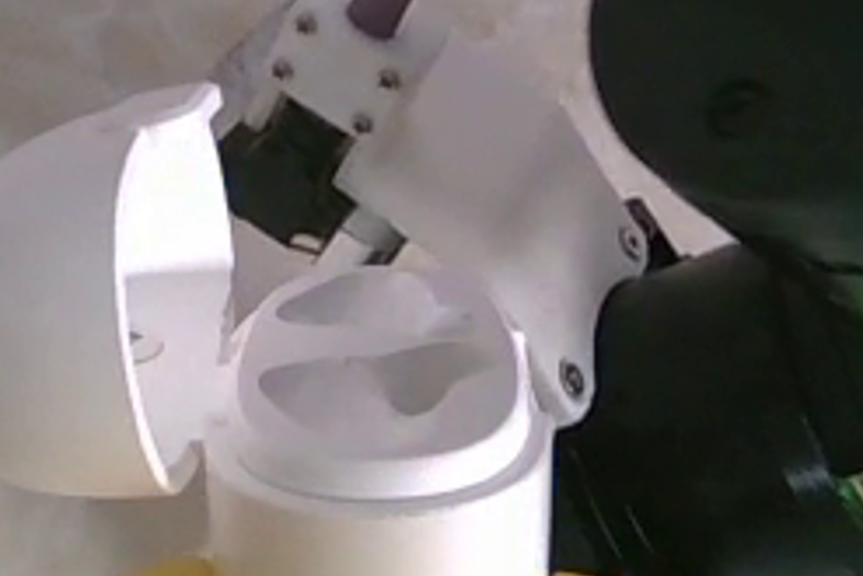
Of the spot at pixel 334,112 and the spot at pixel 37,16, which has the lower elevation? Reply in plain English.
The spot at pixel 37,16 is lower.

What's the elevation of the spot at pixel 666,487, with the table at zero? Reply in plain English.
Its height is 13.1 centimeters.

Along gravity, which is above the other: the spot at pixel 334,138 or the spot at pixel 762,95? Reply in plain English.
It's the spot at pixel 762,95.

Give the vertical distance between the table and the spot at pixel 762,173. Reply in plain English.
Its height is 19.5 centimeters.

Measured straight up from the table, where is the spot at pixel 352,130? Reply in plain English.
It's 12.5 centimeters up.

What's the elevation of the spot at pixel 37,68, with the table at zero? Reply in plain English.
It's 0.0 centimeters up.

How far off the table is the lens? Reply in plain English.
It's 24.1 centimeters up.

